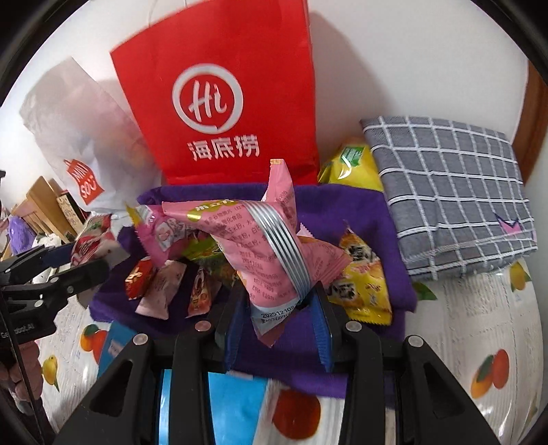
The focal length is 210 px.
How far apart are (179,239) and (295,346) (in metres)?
0.150

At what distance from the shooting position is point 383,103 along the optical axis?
0.818 feet

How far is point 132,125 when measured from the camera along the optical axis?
24.5 centimetres

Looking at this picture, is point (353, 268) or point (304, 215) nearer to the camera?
point (353, 268)

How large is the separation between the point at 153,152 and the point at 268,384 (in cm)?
30.2

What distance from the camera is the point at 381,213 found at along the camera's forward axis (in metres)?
0.213

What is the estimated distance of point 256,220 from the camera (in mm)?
81

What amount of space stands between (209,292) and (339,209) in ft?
0.567

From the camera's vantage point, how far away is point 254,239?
8.0 centimetres

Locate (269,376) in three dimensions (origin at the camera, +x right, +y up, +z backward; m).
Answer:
(-0.007, -0.103, -0.126)

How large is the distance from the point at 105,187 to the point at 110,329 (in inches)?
9.06

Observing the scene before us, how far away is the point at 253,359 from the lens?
0.161 metres

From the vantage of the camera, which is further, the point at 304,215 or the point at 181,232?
the point at 304,215

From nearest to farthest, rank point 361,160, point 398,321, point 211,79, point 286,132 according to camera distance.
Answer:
point 398,321, point 211,79, point 286,132, point 361,160

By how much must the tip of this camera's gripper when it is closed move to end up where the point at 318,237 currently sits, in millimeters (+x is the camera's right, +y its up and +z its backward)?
(44, 32, -110)

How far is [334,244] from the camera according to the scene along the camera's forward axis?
230 millimetres

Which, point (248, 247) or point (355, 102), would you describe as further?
point (355, 102)

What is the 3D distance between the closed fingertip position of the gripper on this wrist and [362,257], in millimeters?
80

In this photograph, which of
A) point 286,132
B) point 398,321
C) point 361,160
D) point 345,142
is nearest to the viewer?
point 398,321

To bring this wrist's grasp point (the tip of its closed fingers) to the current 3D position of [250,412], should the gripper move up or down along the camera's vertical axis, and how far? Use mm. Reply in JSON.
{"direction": "down", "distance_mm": 75}

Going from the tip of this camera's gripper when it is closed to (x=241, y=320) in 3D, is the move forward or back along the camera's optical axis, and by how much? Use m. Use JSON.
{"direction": "back", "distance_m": 0.040}

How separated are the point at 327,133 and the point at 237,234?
29.6 cm

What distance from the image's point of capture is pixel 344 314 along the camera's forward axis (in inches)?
3.33

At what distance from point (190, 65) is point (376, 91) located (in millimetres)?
255

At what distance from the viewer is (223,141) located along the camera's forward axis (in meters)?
0.223

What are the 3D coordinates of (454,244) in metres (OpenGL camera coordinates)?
(0.194, -0.013, -0.173)

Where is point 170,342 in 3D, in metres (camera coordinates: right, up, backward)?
(-0.044, -0.044, -0.069)
